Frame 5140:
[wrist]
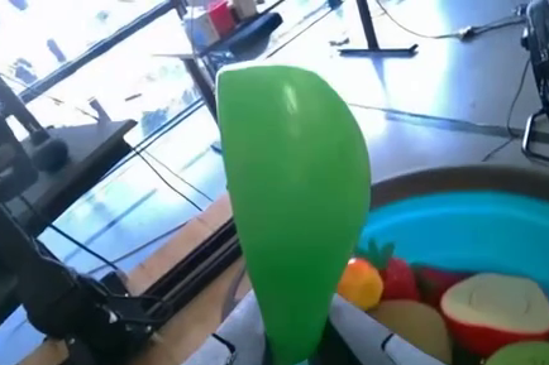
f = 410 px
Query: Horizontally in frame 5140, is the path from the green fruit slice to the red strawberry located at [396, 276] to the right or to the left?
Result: Left.
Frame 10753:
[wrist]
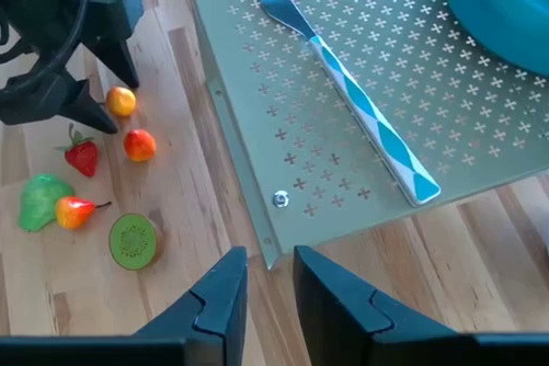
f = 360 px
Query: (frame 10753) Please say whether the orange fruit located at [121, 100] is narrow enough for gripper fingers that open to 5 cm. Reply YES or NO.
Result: YES.
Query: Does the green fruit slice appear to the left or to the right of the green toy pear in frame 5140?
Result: Right.
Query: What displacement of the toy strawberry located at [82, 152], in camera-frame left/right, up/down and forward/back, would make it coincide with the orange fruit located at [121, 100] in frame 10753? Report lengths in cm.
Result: 3.2 cm to the right, 5.6 cm up and 1.7 cm forward.
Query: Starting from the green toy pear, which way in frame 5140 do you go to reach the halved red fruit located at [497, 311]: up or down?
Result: Down.
